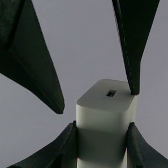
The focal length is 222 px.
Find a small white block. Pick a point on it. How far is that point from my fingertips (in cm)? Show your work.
Where the fingertips would meet: pixel (105, 129), depth ≈ 14.9 cm
Small white block: pixel (104, 135), depth ≈ 13.1 cm
Forward = object depth - fingertip depth = 13.1 - 14.9 = -1.8 cm
Right of the fingertips ≈ 0.0 cm
Down from the fingertips ≈ 0.2 cm
Straight-line distance = √(forward² + right² + down²) = √((-1.8)² + 0.0² + 0.2²) = 1.8 cm
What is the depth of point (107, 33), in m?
0.569
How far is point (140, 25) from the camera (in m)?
0.105
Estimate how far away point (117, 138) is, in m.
0.130
